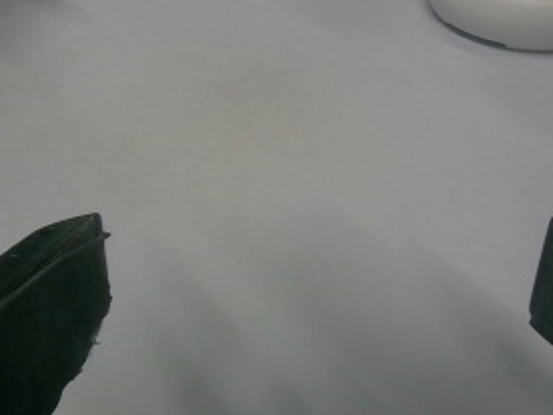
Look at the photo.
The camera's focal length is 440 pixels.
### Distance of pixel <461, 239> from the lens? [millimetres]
171 millimetres

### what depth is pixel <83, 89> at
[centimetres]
24.3 centimetres

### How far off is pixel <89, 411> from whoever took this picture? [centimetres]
13.4 centimetres

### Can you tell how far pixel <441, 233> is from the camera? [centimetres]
17.3 centimetres

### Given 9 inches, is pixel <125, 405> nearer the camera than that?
Yes

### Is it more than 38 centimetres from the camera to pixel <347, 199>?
No

